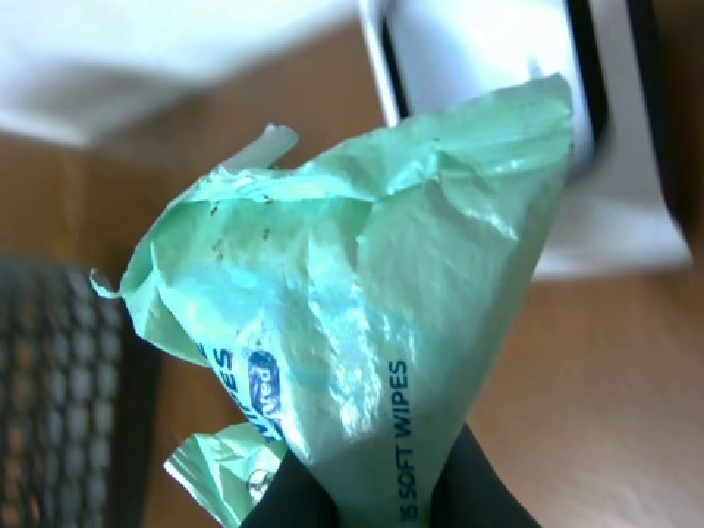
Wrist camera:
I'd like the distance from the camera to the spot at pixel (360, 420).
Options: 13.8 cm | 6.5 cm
6.5 cm
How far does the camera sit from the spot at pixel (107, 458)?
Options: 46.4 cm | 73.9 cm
46.4 cm
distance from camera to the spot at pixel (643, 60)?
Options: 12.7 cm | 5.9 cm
12.7 cm
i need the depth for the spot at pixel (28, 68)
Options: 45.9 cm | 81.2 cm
45.9 cm
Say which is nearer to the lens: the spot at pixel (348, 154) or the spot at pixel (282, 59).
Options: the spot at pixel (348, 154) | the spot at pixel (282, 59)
the spot at pixel (348, 154)
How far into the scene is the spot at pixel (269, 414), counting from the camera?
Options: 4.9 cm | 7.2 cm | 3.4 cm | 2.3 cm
7.2 cm
